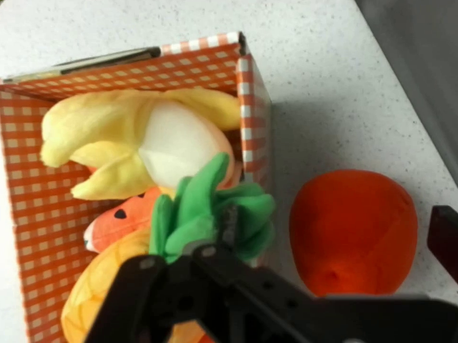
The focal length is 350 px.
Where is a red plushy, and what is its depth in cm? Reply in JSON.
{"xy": [352, 234], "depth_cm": 17.8}
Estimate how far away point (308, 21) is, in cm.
24.5
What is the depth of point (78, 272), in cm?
26.8
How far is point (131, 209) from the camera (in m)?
0.248
